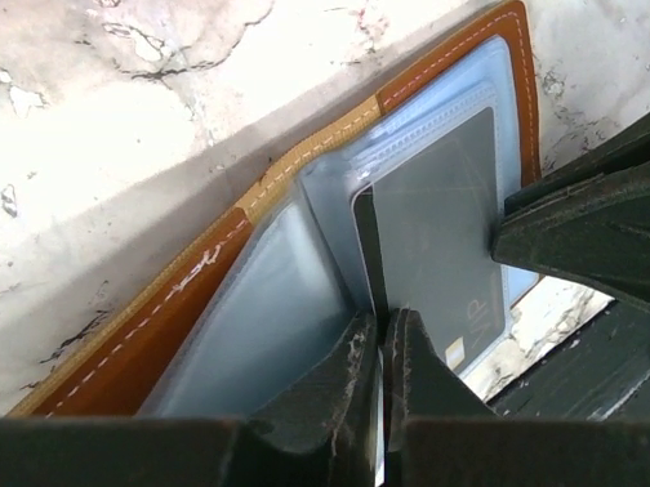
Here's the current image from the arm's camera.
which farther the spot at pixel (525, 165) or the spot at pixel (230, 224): the spot at pixel (525, 165)
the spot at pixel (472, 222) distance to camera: 15.8 centimeters
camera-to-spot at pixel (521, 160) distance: 17.2 centimeters
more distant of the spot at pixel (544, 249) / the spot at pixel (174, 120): the spot at pixel (544, 249)
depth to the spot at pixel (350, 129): 13.5 centimeters
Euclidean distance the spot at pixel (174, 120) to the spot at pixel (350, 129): 3.9 centimeters
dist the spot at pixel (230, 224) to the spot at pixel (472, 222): 7.0 centimeters
